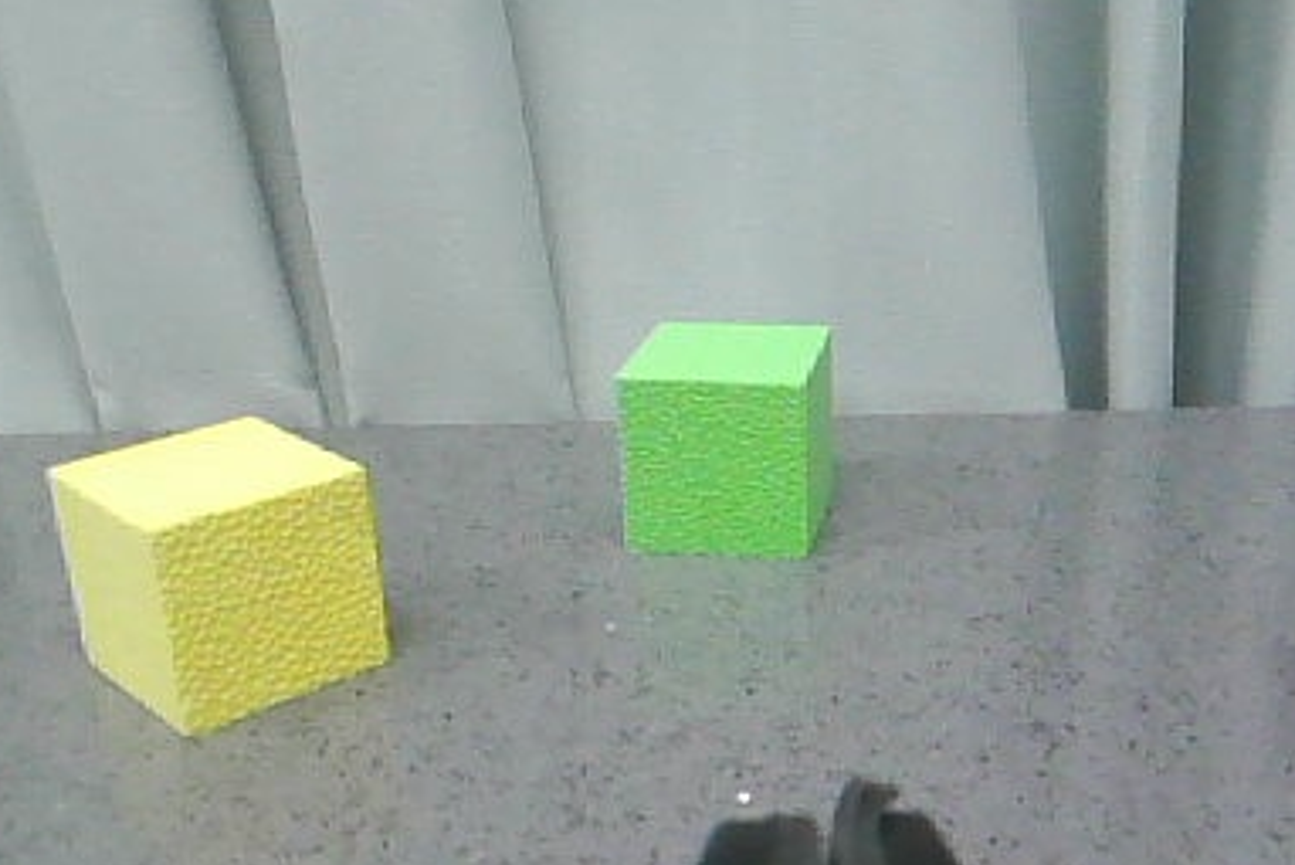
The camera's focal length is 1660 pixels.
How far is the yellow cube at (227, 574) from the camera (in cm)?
46.7
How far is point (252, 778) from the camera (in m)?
0.42
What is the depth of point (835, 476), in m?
0.60
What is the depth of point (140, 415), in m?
0.65
